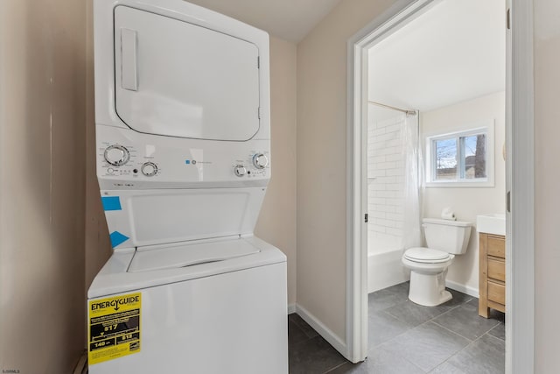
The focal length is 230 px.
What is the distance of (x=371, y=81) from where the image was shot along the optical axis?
2.34 m

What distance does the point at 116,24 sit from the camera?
2.76 ft

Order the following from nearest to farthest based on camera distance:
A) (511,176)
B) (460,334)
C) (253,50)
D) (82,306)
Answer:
(511,176) < (253,50) < (82,306) < (460,334)

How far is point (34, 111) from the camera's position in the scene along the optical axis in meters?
0.80

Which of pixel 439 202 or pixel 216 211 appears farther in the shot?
pixel 439 202

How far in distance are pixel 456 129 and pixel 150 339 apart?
3.44 metres

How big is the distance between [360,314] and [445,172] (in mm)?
2349

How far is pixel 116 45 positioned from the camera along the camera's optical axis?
0.84 metres

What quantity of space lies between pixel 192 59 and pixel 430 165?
316 cm

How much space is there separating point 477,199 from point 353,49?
89.4 inches

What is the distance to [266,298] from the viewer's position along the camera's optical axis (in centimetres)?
91

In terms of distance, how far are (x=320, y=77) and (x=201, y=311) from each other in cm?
173

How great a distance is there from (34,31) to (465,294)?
3.76 metres

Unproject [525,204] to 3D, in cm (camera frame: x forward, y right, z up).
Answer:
(80, 87, -6)

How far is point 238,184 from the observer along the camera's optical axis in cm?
108

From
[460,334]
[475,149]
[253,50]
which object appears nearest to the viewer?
[253,50]

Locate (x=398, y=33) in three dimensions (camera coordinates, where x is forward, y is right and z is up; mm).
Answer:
(1606, 841, 1087)

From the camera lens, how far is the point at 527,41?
79 cm

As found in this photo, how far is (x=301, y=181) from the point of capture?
202 centimetres

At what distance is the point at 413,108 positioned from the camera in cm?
291

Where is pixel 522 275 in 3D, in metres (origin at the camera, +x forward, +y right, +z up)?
(0.81, 0.87, -0.32)

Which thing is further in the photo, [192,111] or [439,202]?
[439,202]

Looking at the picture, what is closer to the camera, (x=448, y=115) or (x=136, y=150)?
(x=136, y=150)
